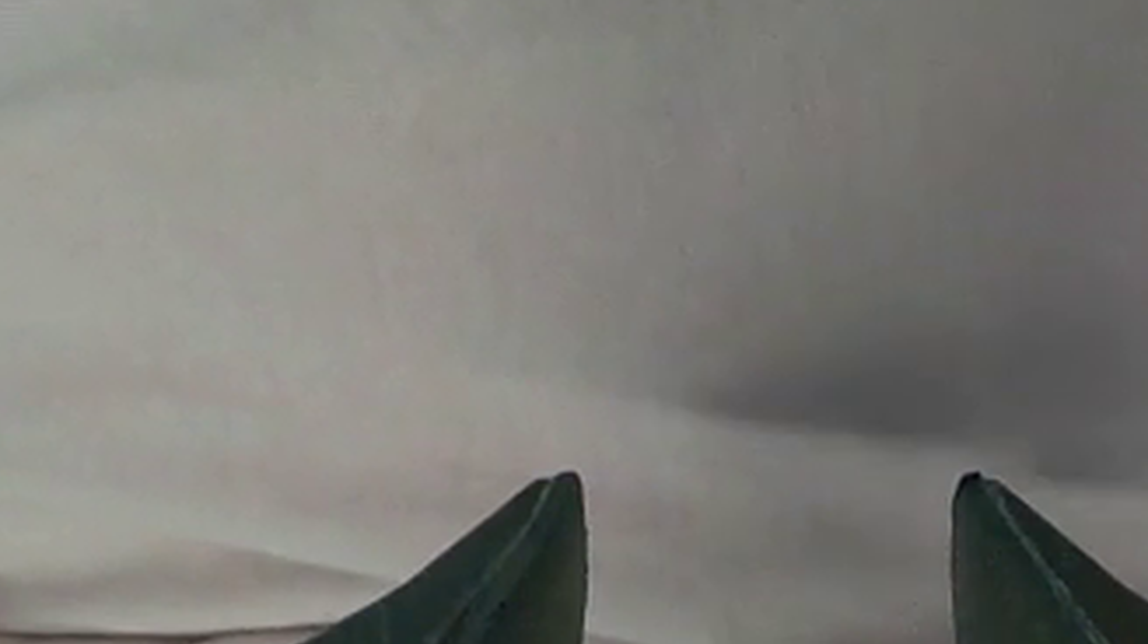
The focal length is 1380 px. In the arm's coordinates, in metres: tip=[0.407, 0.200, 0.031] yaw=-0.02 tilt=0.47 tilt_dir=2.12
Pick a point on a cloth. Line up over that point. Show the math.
Cloth: at (225, 127)
Spot straight below the gripper: (811, 414)
Gap right in the picture ~ -0.074 m
Gap up in the picture ~ 0.031 m
Picture right, in the arm's axes = (cos(yaw), sin(yaw)) = (cos(-0.02), sin(-0.02)) = (1.000, -0.020)
Picture up, in the arm's axes = (-sin(yaw), cos(yaw)) = (0.020, 1.000)
Move = gap right * picture right + gap up * picture up = -0.074 * (1.000, -0.020) + 0.031 * (0.020, 1.000) = (-0.073, 0.032) m
Goal = tip + move = (0.407, 0.200) + (-0.073, 0.032) = (0.334, 0.232) m
Length of the move = sqrt((-0.073)**2 + 0.032**2) = 0.080 m
Lined up to begin with (within 0.02 m)? 0.080 >= 0.02, so no
